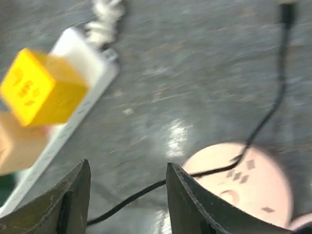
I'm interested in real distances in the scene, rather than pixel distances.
Q: distance between pixel (310, 182) and pixel (51, 48)? 342 mm
Would you say pixel (51, 48) lies more than 900 mm from where the camera is? no
how about pixel (124, 159), is it farther than 500 mm from the camera no
Am I right that pixel (7, 3) is closer to the camera than pixel (310, 182), or not? no
Give the depth of pixel (120, 81) relative to the camera. 354 mm
Find the distance between pixel (159, 150) and the camera. 332 mm
Say how far pixel (237, 22) is from pixel (7, 3). 341 mm
